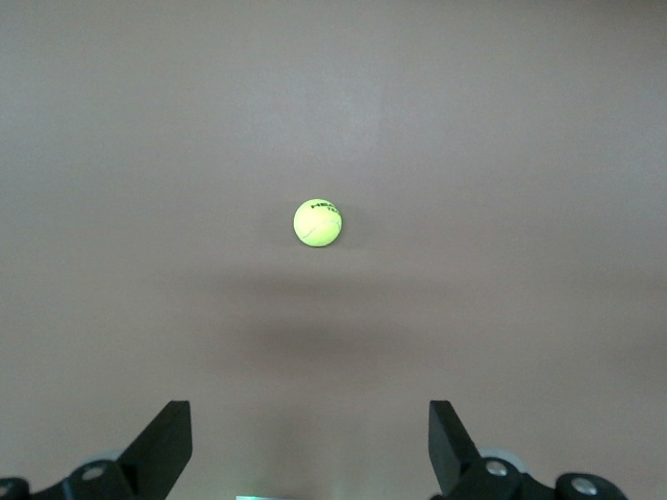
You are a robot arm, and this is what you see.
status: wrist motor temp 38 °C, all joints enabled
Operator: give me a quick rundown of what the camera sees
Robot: A bright yellow-green tennis ball sits alone on a plain grey surface. Two black gripper fingers reach in from the bottom left and bottom right corners, and a small pale green sliver shows at the bottom edge between them.
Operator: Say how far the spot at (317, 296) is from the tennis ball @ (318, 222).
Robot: roughly 131 mm
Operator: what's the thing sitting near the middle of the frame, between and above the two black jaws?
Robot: A tennis ball
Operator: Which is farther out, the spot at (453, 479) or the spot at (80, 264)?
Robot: the spot at (80, 264)
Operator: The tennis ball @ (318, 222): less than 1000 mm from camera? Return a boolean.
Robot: true
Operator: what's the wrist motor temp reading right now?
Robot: The wrist motor temp is 38 °C.
